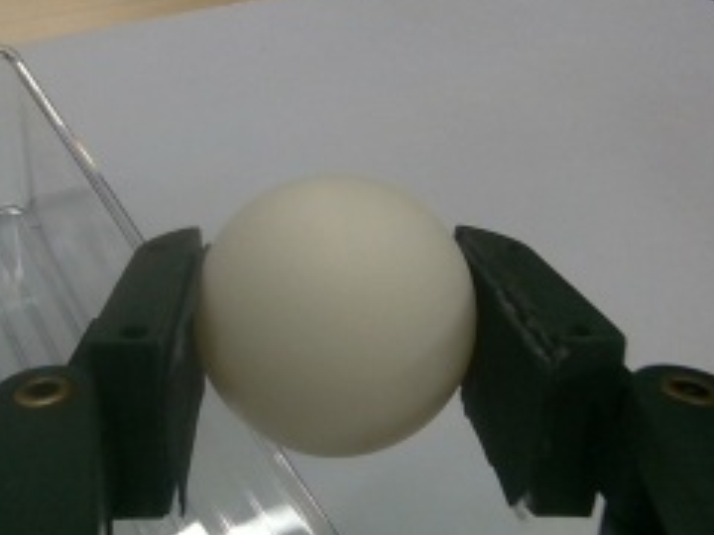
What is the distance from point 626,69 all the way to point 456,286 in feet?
1.40

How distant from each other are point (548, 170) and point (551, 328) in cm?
30.4

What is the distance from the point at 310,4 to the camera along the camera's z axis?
0.40m

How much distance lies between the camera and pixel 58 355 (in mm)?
210

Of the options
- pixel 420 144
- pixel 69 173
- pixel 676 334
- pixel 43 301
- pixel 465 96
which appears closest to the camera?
pixel 69 173

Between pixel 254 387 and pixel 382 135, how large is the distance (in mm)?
267

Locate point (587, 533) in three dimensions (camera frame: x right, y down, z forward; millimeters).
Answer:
(74, 87, 228)

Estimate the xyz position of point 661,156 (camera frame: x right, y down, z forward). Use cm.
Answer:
(17.0, -6.4, 38.9)

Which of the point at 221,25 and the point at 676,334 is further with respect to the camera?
the point at 221,25

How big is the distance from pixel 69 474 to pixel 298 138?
0.896ft

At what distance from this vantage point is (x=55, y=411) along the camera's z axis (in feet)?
0.21

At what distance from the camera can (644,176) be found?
0.37 m

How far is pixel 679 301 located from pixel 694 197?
0.278 feet

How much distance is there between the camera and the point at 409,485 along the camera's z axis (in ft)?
0.72

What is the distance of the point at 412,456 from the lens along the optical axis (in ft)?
0.74

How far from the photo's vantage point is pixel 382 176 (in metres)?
0.31

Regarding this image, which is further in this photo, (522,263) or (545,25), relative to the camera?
(545,25)

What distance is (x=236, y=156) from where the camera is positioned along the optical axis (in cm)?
29.7

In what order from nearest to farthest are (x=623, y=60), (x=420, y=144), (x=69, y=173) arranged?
(x=69, y=173) < (x=420, y=144) < (x=623, y=60)

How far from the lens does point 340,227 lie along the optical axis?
73 mm

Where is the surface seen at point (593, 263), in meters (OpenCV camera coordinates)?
(0.107, -0.002, 0.315)

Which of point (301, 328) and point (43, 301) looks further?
point (43, 301)

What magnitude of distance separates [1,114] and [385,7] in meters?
0.28
